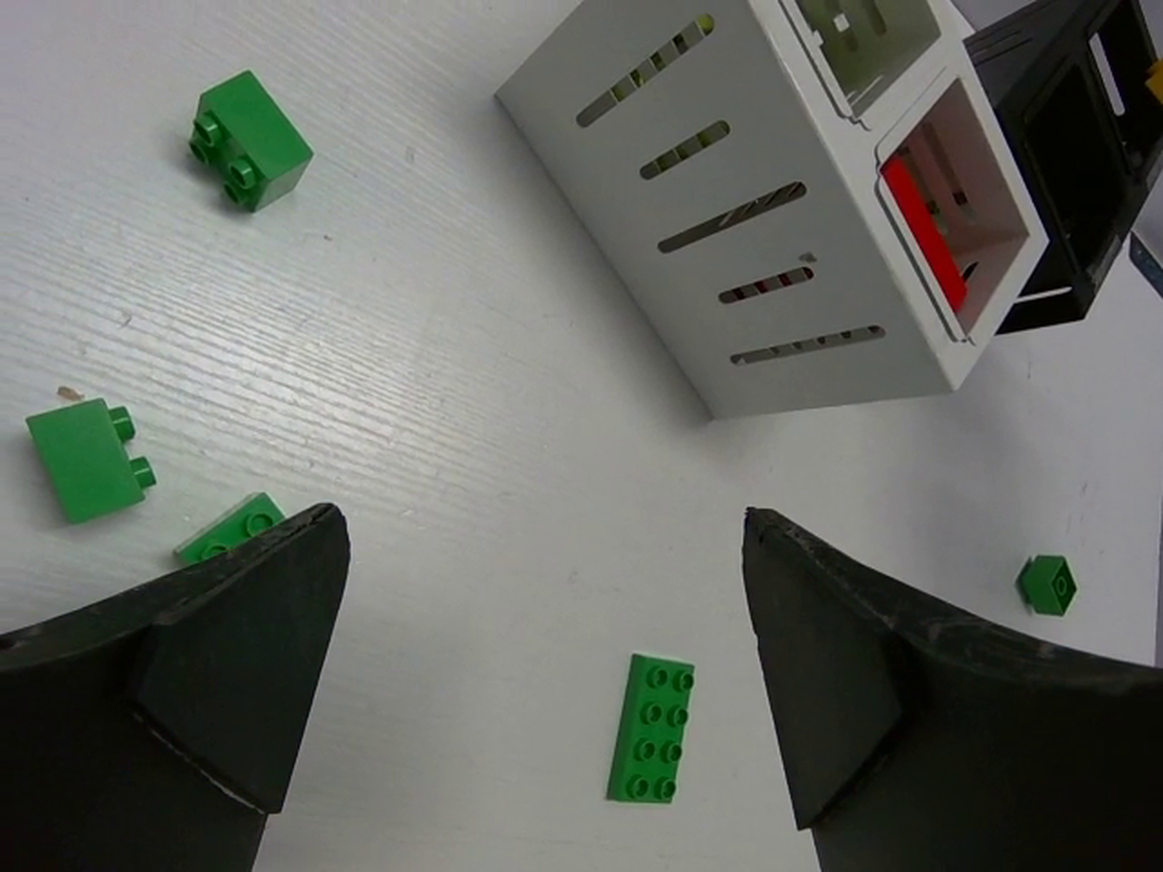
Operator: After rotating the image 180 degrees, is the small green lego at (1045,582) on the left or right of the flat green lego at (653,727)?
Options: left | right
Robot: left
Operator: Suppose someone insists the small green lego at (1045,582) is not farther from the camera than the flat green lego at (653,727). Are they wrong or right?
Options: wrong | right
Robot: wrong
Operator: In OpenGL-style texture coordinates with v = 0 at the bottom of the image, which has the smaller v, the flat green lego at (653,727) or the small green lego at (1045,582)?
Options: the flat green lego | the small green lego
Robot: the flat green lego
Operator: Loading items starting from the right side of the image, is the small green lego at (1045,582) loaded after or before the flat green lego at (653,727)?
Options: after | before
Robot: before
